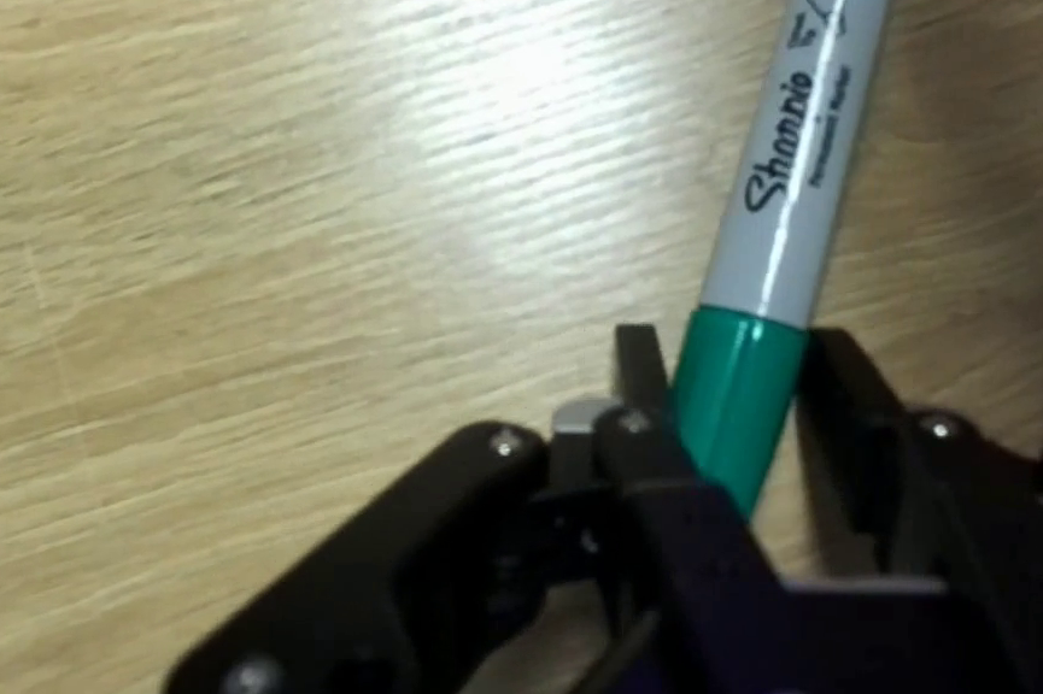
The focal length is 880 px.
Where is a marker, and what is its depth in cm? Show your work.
Position in the image: (742, 354)
Edges: (735, 187), (835, 215)
Size in pixels = √((835 − 735)² + (215 − 187)²) = 104 px
True size ≈ 1.9 cm
Depth = focal length × true size / size in pixels = 880 × 1.9 / 104 = 16.1 cm
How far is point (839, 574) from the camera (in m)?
0.168
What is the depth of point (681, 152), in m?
0.179
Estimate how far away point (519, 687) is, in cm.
16.7
